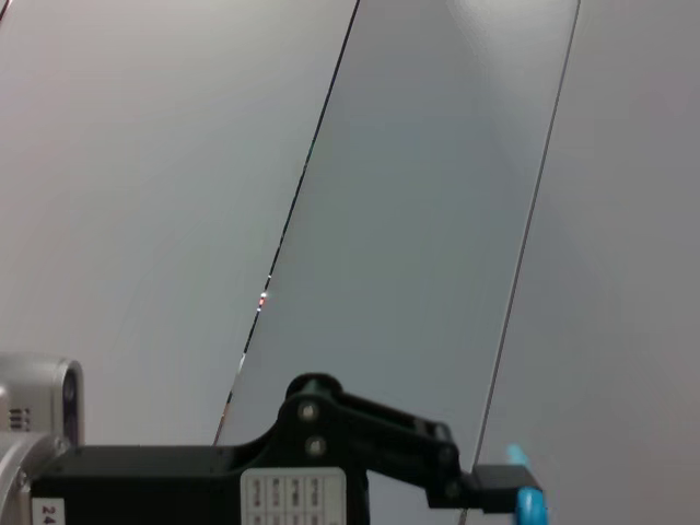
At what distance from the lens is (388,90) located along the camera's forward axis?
0.859m

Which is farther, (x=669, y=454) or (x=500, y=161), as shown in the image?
(x=500, y=161)

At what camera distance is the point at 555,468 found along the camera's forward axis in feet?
1.641

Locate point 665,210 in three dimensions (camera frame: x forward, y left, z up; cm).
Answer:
(51.7, -23.8, 4.1)

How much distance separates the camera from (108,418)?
0.748 m

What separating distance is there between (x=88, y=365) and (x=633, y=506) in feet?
1.844

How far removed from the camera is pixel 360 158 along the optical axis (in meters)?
0.849

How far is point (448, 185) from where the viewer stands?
27.86 inches

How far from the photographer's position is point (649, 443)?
1.509ft

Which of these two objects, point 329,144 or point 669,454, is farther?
point 329,144

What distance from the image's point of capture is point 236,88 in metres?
0.864

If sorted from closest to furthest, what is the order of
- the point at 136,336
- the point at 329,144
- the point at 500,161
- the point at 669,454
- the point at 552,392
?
the point at 669,454 < the point at 552,392 < the point at 500,161 < the point at 136,336 < the point at 329,144

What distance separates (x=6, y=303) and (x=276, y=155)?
381 mm

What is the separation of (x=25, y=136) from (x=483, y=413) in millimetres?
542

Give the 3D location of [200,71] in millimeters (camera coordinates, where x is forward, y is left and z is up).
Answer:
(831, 195, 240)

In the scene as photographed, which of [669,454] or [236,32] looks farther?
[236,32]

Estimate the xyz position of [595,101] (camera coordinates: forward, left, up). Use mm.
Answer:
(605, -216, 148)

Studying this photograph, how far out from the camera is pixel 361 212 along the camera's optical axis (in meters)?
0.803

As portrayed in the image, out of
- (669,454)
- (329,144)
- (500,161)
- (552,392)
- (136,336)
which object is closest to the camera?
(669,454)

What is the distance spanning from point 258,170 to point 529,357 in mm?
476

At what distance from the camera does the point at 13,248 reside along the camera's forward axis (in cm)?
69.0

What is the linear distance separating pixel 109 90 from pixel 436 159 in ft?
1.241

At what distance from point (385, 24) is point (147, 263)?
18.18 inches
